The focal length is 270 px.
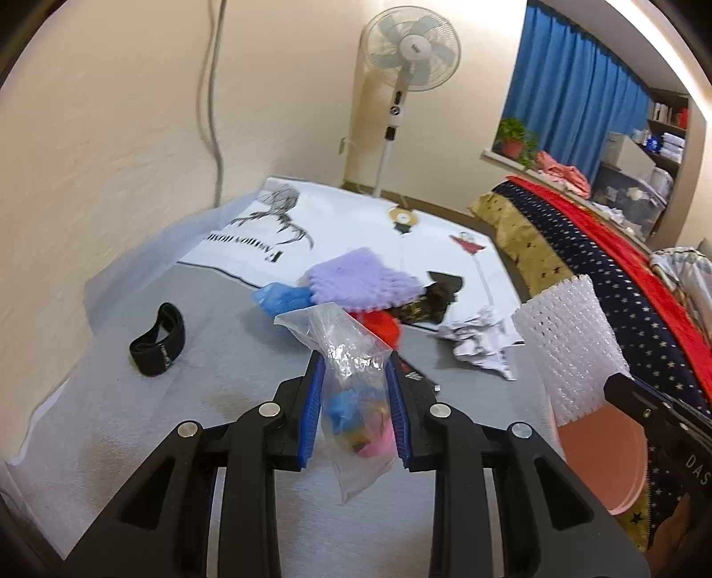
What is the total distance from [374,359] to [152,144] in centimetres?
29.4

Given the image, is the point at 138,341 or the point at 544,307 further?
the point at 138,341

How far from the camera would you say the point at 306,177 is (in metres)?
0.81

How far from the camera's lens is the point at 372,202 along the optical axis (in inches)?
20.31

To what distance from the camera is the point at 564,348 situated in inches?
5.12

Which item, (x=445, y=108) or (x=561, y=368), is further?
(x=445, y=108)

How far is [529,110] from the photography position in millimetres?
1507

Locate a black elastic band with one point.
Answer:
(158, 340)

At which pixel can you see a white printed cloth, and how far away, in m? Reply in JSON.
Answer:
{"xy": [338, 222], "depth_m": 0.460}

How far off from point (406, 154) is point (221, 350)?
57.81 inches

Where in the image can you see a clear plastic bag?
(352,391)

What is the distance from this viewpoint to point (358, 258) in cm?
28.9

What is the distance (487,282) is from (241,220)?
1.334 ft

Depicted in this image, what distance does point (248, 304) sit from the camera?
27.0 cm

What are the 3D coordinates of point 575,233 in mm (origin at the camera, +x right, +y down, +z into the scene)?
(535, -141, 504)

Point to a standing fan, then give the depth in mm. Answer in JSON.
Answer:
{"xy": [403, 89], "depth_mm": 1003}

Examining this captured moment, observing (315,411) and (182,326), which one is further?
(182,326)

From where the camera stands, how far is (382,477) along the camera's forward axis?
16.2cm

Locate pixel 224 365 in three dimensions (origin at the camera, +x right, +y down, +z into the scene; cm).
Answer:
(-11.2, 6.4, 20.8)

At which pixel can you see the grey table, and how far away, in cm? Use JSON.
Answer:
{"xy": [152, 404], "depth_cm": 15.8}

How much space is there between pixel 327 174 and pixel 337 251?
2.706ft

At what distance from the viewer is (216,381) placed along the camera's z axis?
19.4cm
